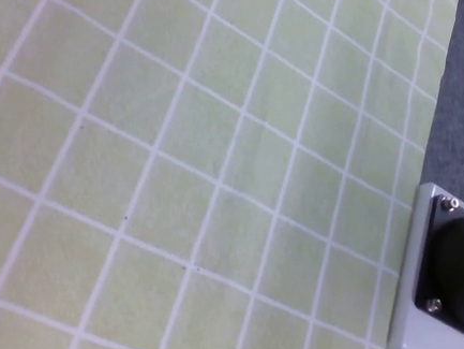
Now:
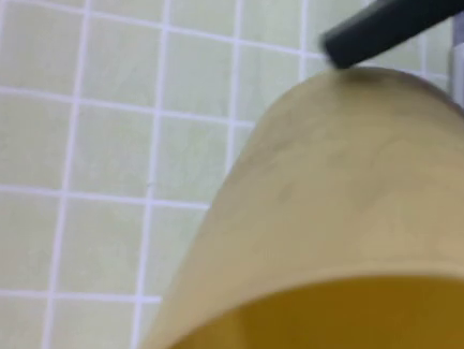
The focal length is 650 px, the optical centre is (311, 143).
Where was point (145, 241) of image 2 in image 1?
[108, 268]
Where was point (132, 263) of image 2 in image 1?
[88, 287]
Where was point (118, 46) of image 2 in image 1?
[139, 77]
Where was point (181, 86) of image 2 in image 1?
[185, 133]
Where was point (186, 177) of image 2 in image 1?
[165, 219]
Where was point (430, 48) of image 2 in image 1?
[401, 179]
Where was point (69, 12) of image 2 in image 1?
[105, 30]
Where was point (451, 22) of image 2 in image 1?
[422, 163]
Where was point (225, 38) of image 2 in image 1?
[235, 105]
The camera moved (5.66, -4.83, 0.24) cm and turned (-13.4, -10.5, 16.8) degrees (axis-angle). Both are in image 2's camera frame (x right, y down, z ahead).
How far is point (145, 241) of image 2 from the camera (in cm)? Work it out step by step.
Match in image 1: (108, 268)
Lens distortion: small
Corrected for the turn = (108, 268) rotated by (13.4, 10.5, -16.8) degrees = (255, 148)
Shift in x = 255 − 145 = 110 px
Pixels from centre = 255 − 311 = -56 px
Depth = (focal length × move right − pixels from centre × move ahead) ÷ shift = (650 × 5.66 − (-56) × 0.24) ÷ 110 = (3679 − (-13.44)) ÷ 110 = 3692.44 ÷ 110 = 33.6 cm
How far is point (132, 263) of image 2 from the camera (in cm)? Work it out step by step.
Match in image 1: (88, 287)
Lens distortion: small
Corrected for the turn = (88, 287) rotated by (13.4, 10.5, -16.8) degrees = (244, 169)
Shift in x = 244 − 132 = 112 px
Pixels from centre = 244 − 311 = -67 px
Depth = (focal length × move right − pixels from centre × move ahead) ÷ shift = (650 × 5.66 − (-67) × 0.24) ÷ 112 = (3679 − (-16.08)) ÷ 112 = 3695.08 ÷ 112 = 33.0 cm
